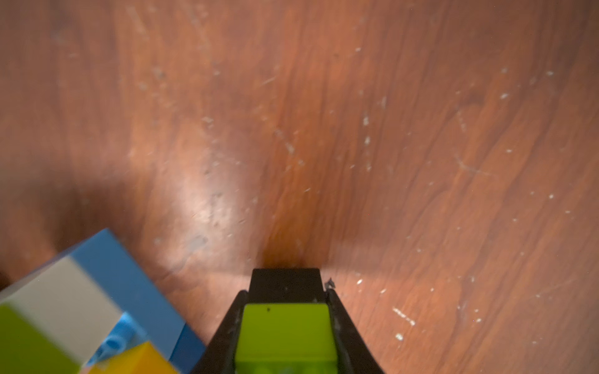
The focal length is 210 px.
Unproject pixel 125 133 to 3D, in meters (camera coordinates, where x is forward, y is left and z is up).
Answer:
(0.084, 0.067, 0.019)

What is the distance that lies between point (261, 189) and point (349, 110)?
4.8 cm

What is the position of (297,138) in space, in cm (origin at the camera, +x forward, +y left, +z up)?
(8.7, -0.1, 1.8)

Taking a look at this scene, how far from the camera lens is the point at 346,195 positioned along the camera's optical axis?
0.10 m

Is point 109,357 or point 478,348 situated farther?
point 478,348

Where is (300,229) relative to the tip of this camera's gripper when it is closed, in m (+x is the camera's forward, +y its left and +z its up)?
(0.004, -0.003, 0.031)

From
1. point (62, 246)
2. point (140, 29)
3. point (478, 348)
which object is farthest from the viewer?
point (478, 348)

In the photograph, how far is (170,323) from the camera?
10.7cm

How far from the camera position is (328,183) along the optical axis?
0.306 ft

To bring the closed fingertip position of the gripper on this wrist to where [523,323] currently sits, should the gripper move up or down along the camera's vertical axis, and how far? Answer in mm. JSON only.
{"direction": "down", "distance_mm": 26}

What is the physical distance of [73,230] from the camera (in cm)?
9.6

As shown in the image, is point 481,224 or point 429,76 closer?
point 429,76

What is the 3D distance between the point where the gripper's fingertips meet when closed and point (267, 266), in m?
0.02

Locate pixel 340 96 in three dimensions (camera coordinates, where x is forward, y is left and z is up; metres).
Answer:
(0.082, -0.019, 0.033)

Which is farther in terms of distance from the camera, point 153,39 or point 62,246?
point 62,246

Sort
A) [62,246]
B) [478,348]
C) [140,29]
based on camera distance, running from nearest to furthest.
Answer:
[140,29], [62,246], [478,348]

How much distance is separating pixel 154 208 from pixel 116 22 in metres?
0.07

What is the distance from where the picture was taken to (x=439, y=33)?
77mm

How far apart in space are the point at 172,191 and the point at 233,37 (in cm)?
6.3

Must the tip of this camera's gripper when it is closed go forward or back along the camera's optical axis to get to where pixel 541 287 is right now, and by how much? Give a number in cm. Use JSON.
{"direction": "forward", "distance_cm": 2.0}

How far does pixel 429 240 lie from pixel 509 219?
1.54 inches

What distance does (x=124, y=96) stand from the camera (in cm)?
8.0

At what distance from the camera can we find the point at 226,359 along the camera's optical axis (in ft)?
0.21

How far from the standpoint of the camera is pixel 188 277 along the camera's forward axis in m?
0.11

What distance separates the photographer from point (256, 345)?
0.219ft

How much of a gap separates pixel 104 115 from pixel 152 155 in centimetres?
2.1

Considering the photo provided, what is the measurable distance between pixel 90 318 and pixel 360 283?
11.8 cm
